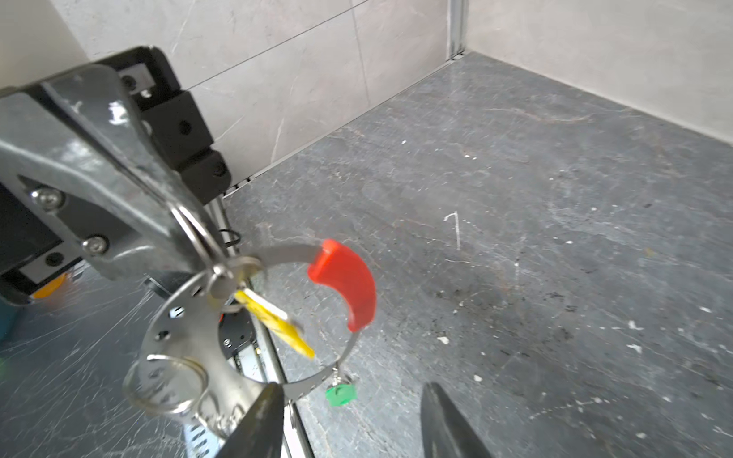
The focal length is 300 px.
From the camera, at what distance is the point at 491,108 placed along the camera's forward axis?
0.626m

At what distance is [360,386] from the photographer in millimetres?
369

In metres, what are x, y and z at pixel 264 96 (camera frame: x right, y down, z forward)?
(-0.226, -0.274, 0.648)

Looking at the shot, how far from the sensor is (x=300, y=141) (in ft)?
2.478

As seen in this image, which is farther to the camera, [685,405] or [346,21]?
[346,21]

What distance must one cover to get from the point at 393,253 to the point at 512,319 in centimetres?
17.7

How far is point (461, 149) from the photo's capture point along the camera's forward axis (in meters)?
0.573

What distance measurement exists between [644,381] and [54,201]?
0.472 m

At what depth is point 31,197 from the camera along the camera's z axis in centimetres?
8.9

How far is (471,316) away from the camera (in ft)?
1.286

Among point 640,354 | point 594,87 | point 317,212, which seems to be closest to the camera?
point 640,354

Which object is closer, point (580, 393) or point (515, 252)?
point (580, 393)

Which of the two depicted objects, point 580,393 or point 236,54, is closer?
point 580,393

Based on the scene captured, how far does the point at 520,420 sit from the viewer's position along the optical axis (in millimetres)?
323

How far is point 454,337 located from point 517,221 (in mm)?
196

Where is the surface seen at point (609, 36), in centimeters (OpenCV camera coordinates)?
(42.7, -31.8, 54.6)

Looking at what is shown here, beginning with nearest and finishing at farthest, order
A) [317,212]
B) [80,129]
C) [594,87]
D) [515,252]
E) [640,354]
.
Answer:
[80,129] < [640,354] < [515,252] < [317,212] < [594,87]

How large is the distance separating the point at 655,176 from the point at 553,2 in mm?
370

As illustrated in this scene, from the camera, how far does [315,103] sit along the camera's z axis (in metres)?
0.719

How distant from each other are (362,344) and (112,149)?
0.353 metres

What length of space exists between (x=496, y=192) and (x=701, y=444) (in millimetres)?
329

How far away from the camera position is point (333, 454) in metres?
0.334

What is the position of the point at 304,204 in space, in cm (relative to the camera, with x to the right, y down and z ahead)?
(-12.0, -4.4, 57.1)
